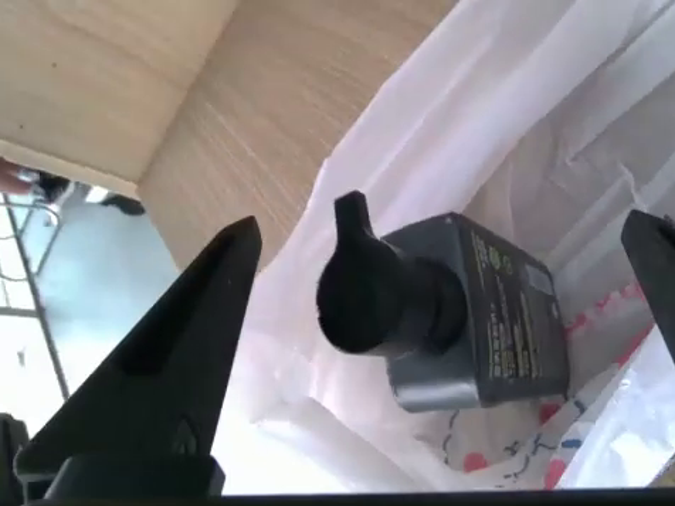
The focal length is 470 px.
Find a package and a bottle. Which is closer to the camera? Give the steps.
Package: at (570, 112), depth ≈ 23.5 cm
Bottle: at (438, 302), depth ≈ 13.5 cm
Compare the depths: 13.5 < 23.5
Answer: bottle
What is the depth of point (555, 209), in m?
0.234
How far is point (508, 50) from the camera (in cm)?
23.9
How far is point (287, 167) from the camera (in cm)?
36.1
